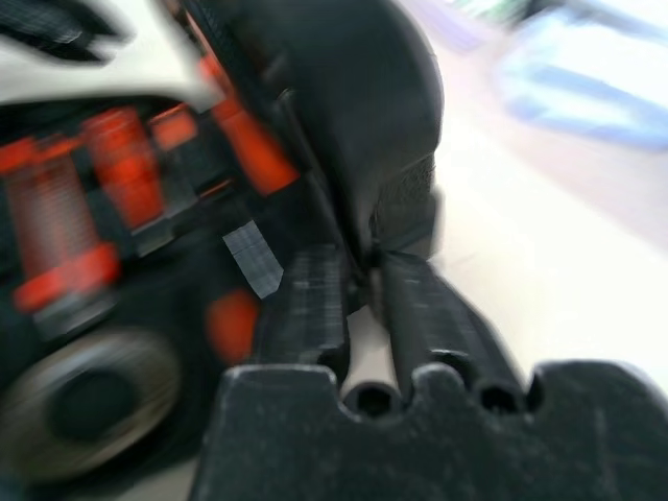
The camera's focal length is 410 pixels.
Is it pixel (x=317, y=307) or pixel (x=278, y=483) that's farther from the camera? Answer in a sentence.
Pixel (x=317, y=307) is the farther one.
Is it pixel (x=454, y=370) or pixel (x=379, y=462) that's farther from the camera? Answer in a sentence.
Pixel (x=454, y=370) is the farther one.
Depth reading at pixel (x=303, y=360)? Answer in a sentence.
The depth is 2.7 in.
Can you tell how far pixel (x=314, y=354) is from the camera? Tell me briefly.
About 2.7 in.
